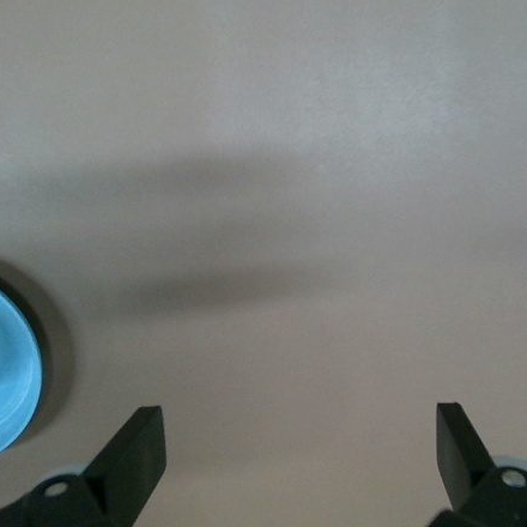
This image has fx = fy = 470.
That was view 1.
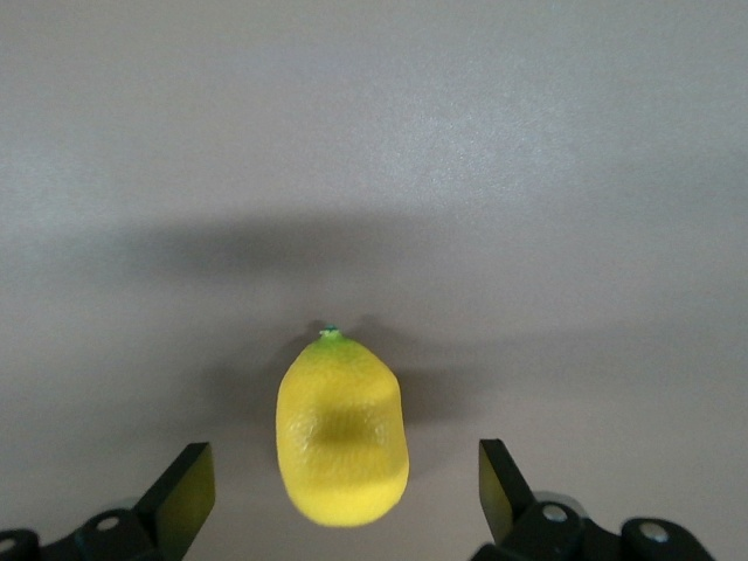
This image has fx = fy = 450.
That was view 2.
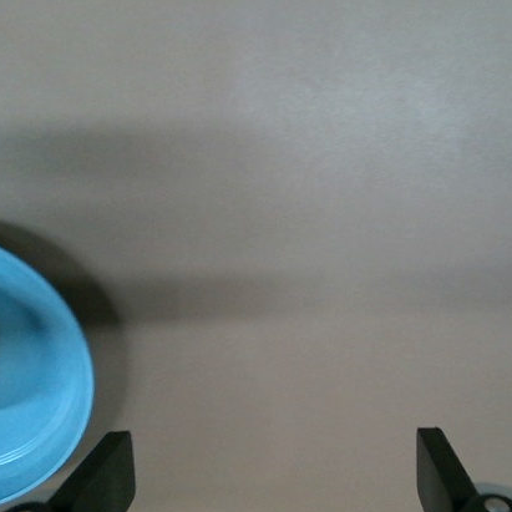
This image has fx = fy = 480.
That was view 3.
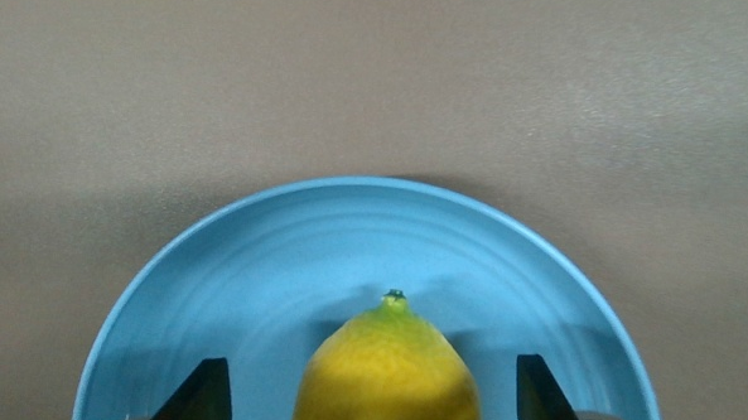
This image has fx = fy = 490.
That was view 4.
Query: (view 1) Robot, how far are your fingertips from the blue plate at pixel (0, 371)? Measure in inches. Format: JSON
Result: {"result_in": 15.0}
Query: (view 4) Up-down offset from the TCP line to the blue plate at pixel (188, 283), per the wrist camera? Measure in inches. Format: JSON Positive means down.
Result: {"down_in": -1.0}
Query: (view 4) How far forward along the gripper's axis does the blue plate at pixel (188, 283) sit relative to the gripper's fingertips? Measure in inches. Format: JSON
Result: {"result_in": 0.3}
